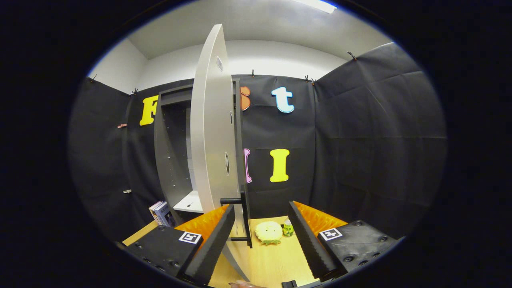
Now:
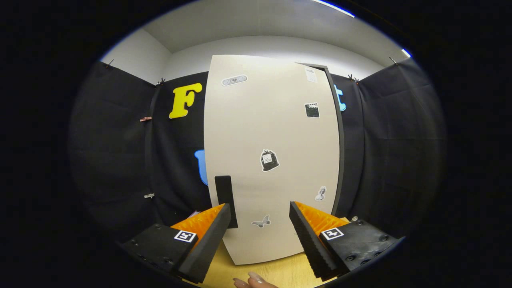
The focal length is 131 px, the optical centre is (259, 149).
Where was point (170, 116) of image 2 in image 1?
[140, 123]
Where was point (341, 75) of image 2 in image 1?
[295, 76]
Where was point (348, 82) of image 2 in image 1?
[303, 83]
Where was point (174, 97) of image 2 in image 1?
[144, 106]
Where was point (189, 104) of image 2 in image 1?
[154, 113]
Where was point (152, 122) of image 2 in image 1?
[127, 128]
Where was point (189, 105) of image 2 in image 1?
[154, 114]
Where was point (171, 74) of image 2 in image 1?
[144, 83]
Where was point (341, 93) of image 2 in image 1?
[290, 94]
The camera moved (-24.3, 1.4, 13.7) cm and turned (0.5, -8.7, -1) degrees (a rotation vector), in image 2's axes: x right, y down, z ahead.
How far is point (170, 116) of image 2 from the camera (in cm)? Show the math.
In image 1: (140, 123)
Lens distortion: too large to triangulate
Depth by eye ≈ 78.8 cm
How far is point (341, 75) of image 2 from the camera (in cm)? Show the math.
In image 1: (295, 76)
Lens distortion: too large to triangulate
Depth by eye ≈ 86.7 cm
